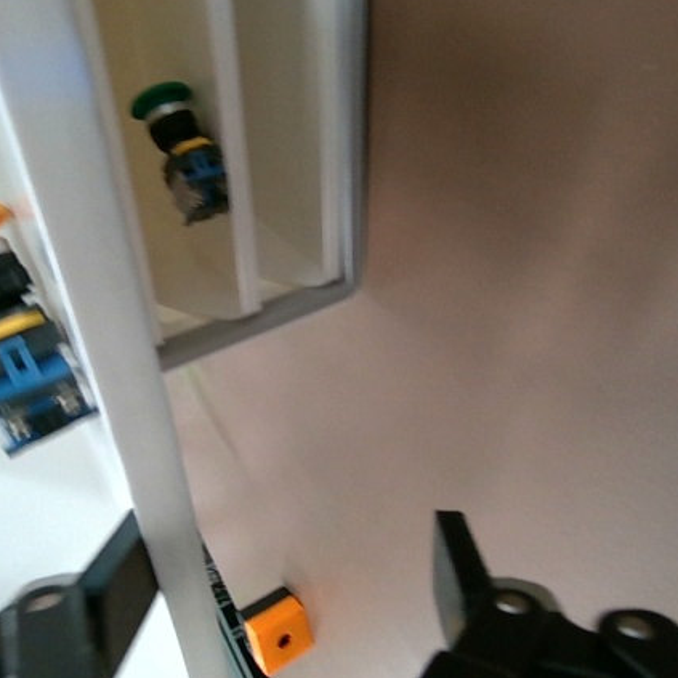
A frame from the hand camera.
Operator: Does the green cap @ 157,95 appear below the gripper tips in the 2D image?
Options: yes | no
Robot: no
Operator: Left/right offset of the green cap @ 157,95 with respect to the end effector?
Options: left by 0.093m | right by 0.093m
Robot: left by 0.093m
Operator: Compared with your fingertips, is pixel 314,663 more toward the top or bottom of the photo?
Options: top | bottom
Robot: bottom
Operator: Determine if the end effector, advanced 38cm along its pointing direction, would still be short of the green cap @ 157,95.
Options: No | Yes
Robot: No
